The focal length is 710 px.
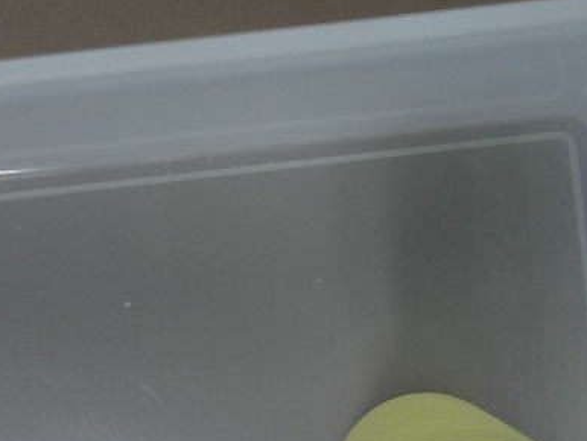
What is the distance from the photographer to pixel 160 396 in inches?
9.06

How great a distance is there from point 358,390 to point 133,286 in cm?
7.9

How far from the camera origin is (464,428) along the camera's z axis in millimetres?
190

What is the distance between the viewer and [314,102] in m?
0.227

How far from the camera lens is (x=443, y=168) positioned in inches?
8.86

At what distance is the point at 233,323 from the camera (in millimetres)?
229

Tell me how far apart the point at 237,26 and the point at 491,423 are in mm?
146

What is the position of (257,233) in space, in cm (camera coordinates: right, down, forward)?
(-1.1, 0.4, 22.8)

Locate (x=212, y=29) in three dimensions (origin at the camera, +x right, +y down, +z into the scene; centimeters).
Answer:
(-2.7, -6.2, 23.0)

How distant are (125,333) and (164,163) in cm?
5.6

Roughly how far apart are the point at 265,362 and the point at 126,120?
0.293ft

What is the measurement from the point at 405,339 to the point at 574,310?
0.055 metres

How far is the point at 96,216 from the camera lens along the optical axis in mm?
231

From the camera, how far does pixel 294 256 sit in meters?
0.228

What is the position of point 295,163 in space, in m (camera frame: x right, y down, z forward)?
(0.001, -0.018, 0.227)

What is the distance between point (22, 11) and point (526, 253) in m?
0.182

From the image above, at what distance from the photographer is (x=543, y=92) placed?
223 mm

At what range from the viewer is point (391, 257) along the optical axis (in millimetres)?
226
